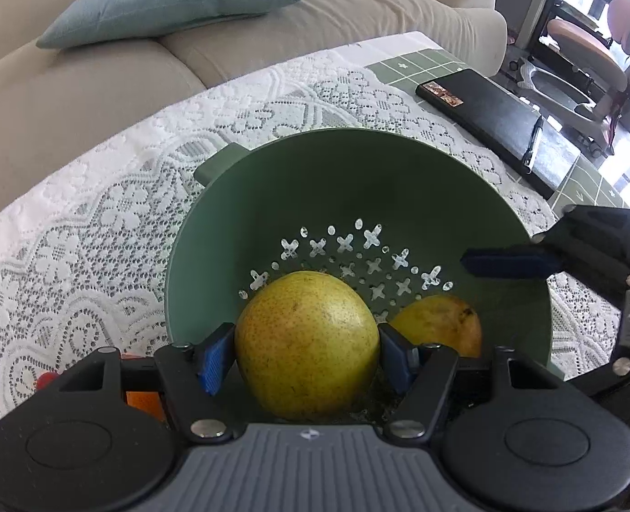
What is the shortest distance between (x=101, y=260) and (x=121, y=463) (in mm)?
233

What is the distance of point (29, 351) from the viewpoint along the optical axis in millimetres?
185

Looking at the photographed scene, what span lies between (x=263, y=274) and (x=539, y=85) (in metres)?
1.609

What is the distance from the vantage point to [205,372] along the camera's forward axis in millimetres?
101

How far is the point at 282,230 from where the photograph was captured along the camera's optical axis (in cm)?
23.1

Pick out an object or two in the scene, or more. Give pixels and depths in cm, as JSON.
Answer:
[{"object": "large yellow-green pear", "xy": [307, 341], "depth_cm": 11.7}, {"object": "green colander", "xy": [353, 173], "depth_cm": 21.6}]

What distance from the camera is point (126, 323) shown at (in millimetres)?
209

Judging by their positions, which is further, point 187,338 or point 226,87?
point 226,87

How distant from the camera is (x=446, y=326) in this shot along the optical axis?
160 millimetres

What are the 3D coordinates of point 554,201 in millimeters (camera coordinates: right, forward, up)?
(267, 305, 59)

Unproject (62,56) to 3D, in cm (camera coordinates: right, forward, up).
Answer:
(-42.7, 37.9, 33.7)

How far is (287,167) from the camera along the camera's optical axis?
0.198 metres

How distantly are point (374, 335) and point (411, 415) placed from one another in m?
0.067

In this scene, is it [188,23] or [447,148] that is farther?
[188,23]

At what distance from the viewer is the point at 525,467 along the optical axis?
4.2 cm

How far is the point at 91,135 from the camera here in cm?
31.2

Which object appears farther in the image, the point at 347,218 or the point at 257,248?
the point at 347,218

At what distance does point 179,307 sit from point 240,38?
46.1 cm
